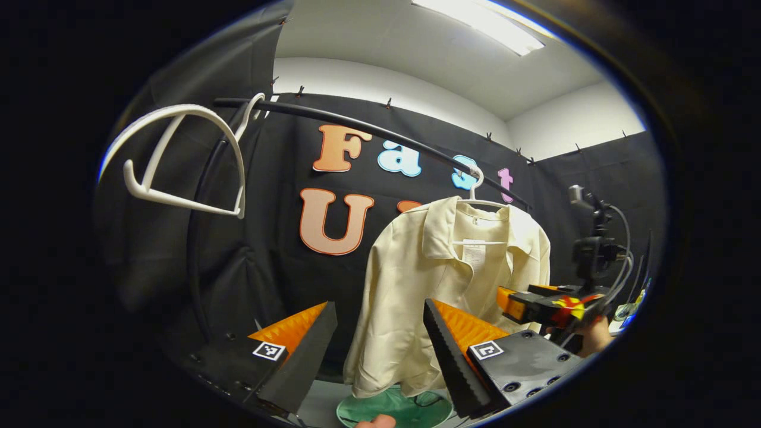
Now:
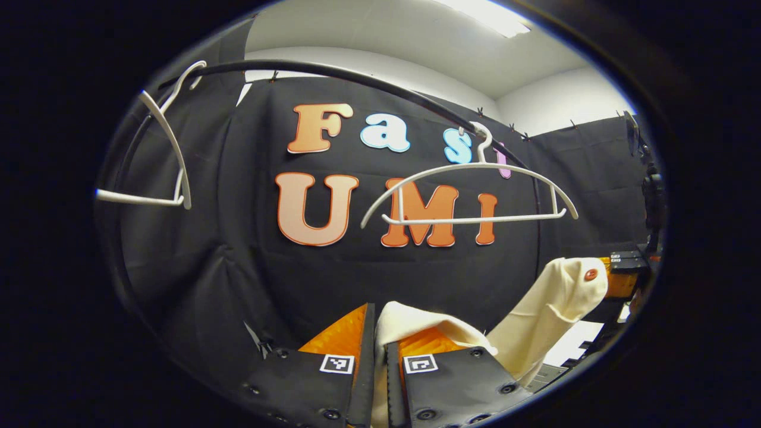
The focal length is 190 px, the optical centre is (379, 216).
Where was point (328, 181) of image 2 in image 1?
[347, 199]
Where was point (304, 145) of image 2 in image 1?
[327, 164]
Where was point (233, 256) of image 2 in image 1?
[254, 257]
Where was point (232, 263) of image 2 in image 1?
[252, 263]
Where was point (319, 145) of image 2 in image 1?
[341, 166]
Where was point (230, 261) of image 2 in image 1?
[250, 261]
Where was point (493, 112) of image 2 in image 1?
[503, 134]
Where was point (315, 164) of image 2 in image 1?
[336, 182]
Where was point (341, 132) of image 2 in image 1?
[361, 155]
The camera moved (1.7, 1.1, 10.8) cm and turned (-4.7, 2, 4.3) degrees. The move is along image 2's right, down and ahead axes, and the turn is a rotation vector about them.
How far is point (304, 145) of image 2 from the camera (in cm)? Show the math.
Match in image 1: (327, 164)
Lens distortion: too large to triangulate
Depth by eye ≈ 69.1 cm
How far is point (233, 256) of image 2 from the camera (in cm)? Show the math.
Match in image 1: (254, 257)
Lens distortion: too large to triangulate
Depth by eye ≈ 59.1 cm
